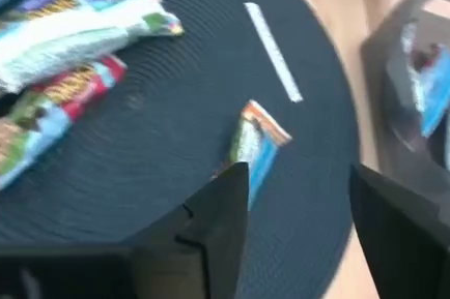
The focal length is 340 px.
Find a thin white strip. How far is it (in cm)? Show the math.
Position in the image: (254, 11)
Endpoints: (250, 2), (297, 102)
Span in the image = sqrt((297 - 250)^2 + (102 - 2)^2) = 110 px
Physical span ≈ 9.9 cm
Distance = focal length * physical span / span in the image = 340 * 9.9 / 110 = 30.6 cm
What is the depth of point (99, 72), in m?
0.20
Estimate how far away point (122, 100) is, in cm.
22.3
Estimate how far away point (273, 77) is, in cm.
28.0
